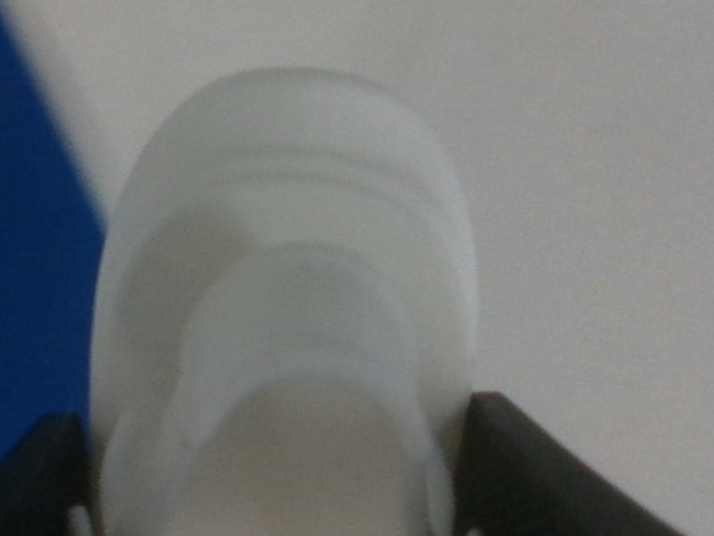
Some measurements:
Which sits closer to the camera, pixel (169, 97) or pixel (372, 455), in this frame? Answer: pixel (372, 455)
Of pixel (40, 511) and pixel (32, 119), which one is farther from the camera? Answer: pixel (32, 119)
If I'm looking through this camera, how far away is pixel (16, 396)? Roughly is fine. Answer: 8 in
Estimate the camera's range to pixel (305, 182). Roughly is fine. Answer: 7 in
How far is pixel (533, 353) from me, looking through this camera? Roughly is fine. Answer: 8 in
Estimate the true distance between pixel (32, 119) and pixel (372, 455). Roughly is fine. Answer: 4 in
